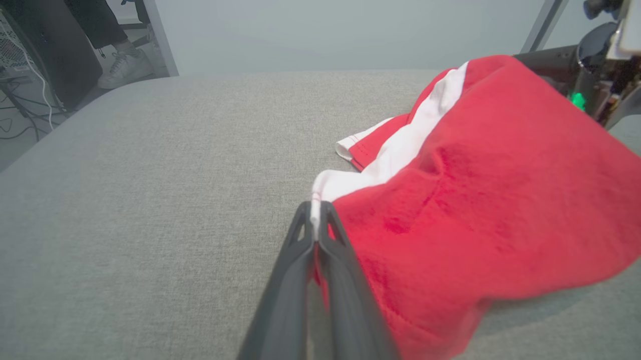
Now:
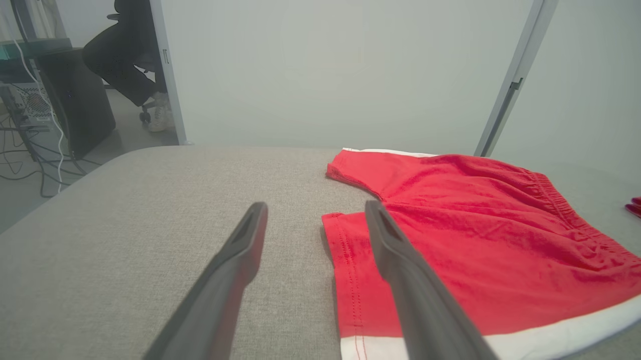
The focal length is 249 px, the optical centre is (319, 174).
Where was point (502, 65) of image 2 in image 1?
out of view
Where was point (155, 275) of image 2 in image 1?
[160, 225]
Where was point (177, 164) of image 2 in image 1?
[169, 96]
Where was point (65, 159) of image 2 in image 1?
[55, 111]
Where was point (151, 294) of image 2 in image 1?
[157, 250]
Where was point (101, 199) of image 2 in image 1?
[85, 142]
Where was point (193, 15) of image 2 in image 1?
out of view
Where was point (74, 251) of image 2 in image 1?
[58, 204]
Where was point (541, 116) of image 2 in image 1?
[588, 26]
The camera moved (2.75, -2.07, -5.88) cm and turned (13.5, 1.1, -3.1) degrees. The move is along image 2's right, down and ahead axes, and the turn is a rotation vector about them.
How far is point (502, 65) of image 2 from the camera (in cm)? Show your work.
Match in image 1: out of view, so can't triangulate
Depth by eye ≈ 67.7 cm
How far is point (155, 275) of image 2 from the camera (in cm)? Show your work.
Match in image 1: (160, 225)
Lens distortion: small
Without the rotation = (160, 225) rotated by (-13.5, -1.1, 3.1) degrees = (136, 282)
Shift in x = 136 − 155 = -19 px
Pixels from centre = 136 − 319 = -183 px
Depth = (focal length × move right − pixels from centre × move ahead) / shift = (249 × 2.75 − (-183) × (-5.88)) / (-19) = (684.75 − 1076.04) / (-19) = -391.29 / (-19) = 20.6 cm
